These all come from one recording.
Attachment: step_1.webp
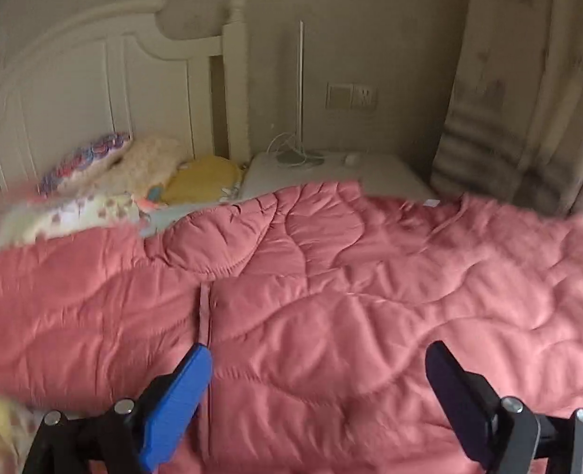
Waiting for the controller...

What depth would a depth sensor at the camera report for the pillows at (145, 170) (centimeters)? Around 79.5 cm
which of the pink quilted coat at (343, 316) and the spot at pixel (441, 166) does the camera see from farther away The spot at pixel (441, 166)
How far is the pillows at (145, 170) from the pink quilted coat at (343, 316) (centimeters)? Around 81.4 cm
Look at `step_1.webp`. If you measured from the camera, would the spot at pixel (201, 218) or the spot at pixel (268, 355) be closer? The spot at pixel (268, 355)
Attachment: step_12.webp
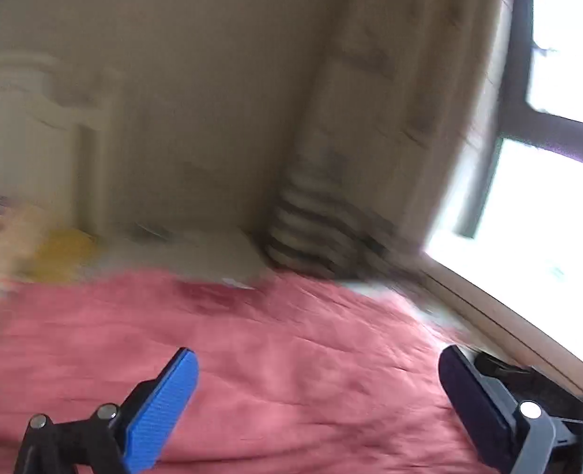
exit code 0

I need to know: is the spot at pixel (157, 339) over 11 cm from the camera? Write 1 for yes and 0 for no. 1
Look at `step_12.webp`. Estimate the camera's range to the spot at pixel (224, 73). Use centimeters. Around 96.8 cm
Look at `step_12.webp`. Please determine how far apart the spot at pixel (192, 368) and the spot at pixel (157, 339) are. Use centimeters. Around 21.8 cm
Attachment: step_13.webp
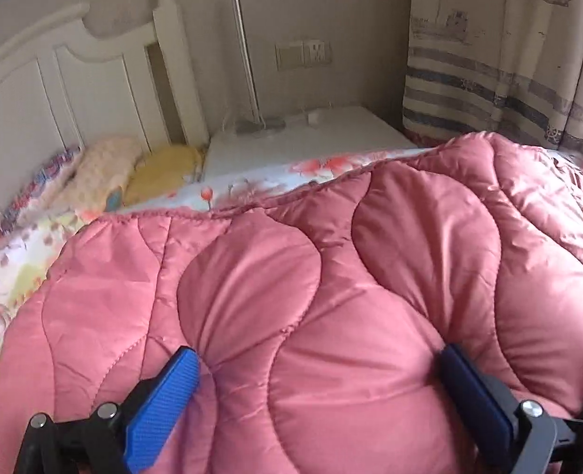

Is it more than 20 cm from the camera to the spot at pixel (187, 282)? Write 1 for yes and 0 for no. 0
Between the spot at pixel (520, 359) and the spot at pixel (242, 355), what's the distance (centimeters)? Around 11.5 cm
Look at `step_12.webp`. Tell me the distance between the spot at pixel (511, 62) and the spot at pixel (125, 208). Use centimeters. Around 170.0 cm
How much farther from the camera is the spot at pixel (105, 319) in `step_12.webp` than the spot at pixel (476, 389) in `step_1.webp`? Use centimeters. 21.3 cm
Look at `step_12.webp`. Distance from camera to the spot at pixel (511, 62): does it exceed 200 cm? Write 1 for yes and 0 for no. 0
